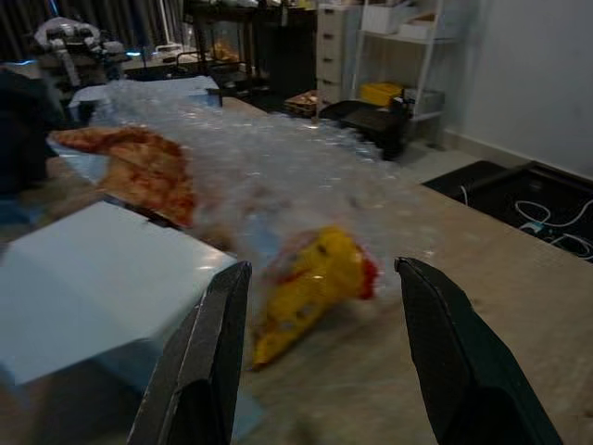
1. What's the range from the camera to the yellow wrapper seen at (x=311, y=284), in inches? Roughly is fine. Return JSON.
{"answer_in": 7}
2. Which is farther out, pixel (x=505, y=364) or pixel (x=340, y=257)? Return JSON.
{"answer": "pixel (x=340, y=257)"}
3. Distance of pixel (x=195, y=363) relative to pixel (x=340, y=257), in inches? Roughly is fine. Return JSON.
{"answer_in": 5}
